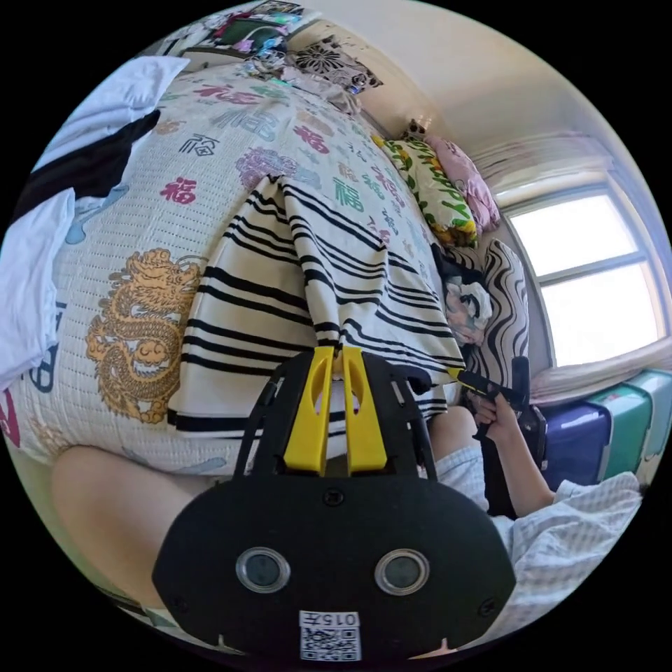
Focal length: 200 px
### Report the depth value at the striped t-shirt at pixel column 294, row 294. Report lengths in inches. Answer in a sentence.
The depth of the striped t-shirt at pixel column 294, row 294 is 9.6 in.

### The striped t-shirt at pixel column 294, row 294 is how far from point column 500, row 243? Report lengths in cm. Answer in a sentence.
A string stretched from point column 500, row 243 to the striped t-shirt at pixel column 294, row 294 would measure 139.8 cm.

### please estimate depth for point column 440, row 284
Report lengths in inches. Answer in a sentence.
Seen from the camera, point column 440, row 284 lies at a depth of 31.3 in.

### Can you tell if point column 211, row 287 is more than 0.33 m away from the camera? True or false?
false

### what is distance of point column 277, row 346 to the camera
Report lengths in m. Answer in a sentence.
Relative to the camera, point column 277, row 346 sits at a depth of 0.223 m.

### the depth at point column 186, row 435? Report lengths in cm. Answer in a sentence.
Along the camera's viewing axis, point column 186, row 435 is 12.6 cm out.

